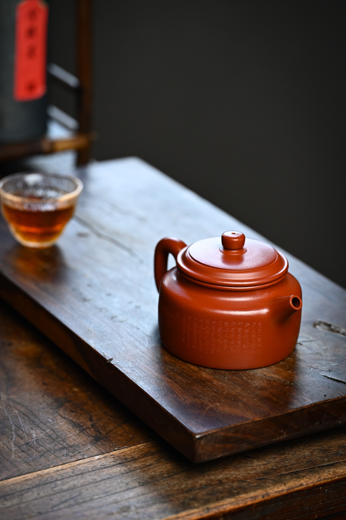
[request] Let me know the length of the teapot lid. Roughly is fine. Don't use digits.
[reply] Three inches
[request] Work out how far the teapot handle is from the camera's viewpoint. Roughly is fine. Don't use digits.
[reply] Twenty-seven inches
